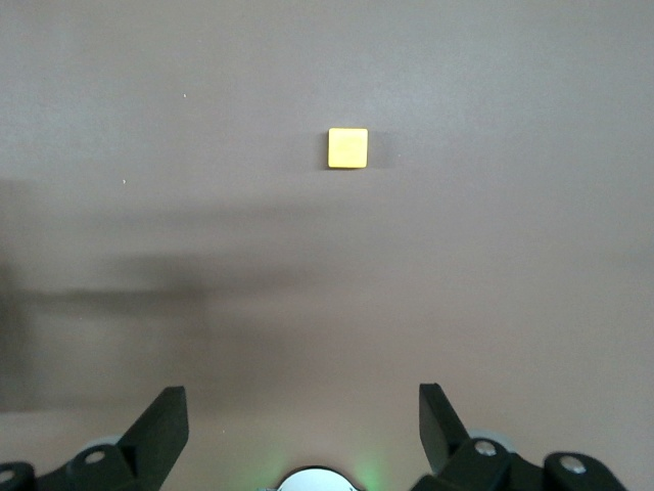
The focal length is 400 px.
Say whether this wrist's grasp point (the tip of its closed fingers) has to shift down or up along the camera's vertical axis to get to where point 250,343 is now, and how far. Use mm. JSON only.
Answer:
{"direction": "down", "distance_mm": 96}

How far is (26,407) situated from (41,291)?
0.732ft

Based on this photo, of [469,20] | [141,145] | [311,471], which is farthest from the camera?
[311,471]

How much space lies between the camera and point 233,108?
1.822 ft

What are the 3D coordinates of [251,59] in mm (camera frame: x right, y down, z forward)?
(-107, -257, 540)

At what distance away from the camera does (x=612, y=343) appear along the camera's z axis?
2.068 ft

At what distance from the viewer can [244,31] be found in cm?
53.1

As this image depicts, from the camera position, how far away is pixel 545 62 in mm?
534

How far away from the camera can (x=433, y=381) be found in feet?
2.14

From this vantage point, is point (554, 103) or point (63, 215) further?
point (63, 215)

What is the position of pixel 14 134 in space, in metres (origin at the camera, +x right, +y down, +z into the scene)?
(-0.456, -0.163, 0.567)

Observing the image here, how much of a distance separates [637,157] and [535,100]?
0.17m

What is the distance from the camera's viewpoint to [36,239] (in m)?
0.60

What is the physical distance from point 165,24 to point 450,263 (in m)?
0.53

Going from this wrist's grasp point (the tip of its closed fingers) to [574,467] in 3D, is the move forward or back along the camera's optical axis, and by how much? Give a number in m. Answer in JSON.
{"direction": "back", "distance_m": 0.070}

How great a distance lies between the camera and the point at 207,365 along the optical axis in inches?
25.68

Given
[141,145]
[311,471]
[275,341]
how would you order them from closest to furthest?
[141,145] < [275,341] < [311,471]

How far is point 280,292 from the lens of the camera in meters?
0.62

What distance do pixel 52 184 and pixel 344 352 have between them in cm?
51.4

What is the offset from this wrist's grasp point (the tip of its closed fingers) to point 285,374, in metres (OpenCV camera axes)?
(-0.062, 0.152, 0.490)

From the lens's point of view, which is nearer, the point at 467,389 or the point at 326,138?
the point at 326,138

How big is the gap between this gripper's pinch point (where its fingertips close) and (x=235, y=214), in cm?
46.0

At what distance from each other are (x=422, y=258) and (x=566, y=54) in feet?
1.11

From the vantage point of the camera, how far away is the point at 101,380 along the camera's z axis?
2.171 feet

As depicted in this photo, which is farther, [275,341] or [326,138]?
[275,341]

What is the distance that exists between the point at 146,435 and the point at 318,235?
0.49 meters

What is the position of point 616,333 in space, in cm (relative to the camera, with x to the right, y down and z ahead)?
(45.9, 13.9, 62.6)
